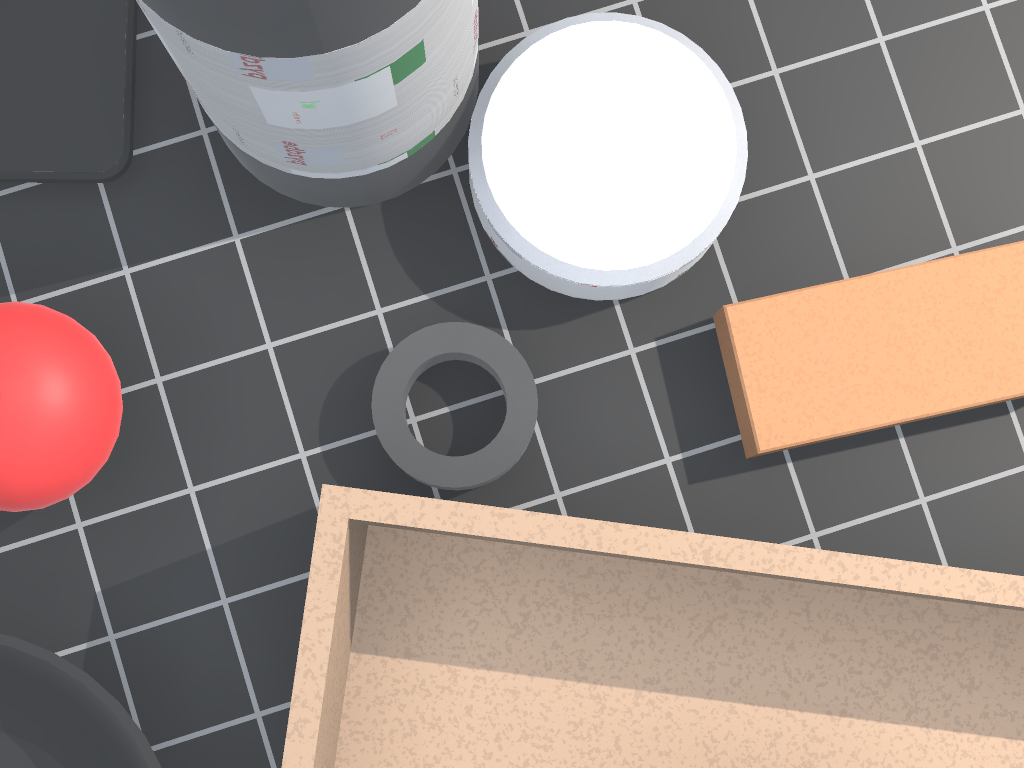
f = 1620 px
distance from the can at (606, 155) to pixel (333, 463)? I need it in millimetres.
Answer:
129
Tell me how far into the scene pixel (746, 305) sits, measured from the camera. I need it in millimetres.
Answer:
494
What's the depth to the can at (606, 155)? I need it in millimetres.
Answer:
488
